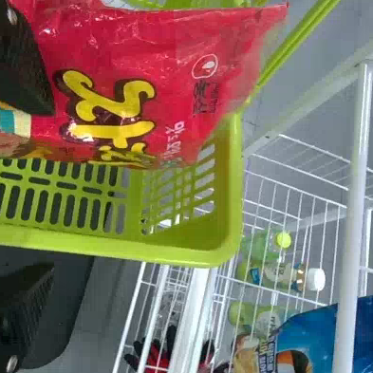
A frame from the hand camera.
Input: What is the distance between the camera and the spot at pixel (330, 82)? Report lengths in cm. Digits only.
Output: 35.6
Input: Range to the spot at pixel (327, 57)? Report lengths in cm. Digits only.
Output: 166.4
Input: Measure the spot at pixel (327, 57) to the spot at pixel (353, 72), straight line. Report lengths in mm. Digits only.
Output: 1497
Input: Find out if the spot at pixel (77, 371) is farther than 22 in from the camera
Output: Yep
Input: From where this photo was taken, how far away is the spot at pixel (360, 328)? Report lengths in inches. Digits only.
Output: 13.1
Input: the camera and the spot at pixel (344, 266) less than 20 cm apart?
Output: Nope
